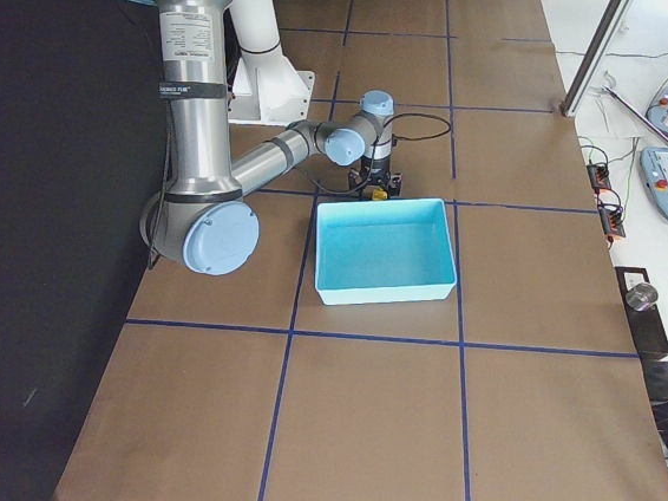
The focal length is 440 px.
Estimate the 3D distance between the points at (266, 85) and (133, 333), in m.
0.797
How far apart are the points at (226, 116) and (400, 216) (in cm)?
62.2
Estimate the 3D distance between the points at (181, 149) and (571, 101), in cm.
121.2
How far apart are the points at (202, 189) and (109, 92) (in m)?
0.611
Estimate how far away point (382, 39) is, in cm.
169.2
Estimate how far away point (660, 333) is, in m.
1.061
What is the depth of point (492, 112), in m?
1.453
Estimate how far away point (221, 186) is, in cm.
64.9
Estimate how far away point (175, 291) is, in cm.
108.5
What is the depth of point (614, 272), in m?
1.137
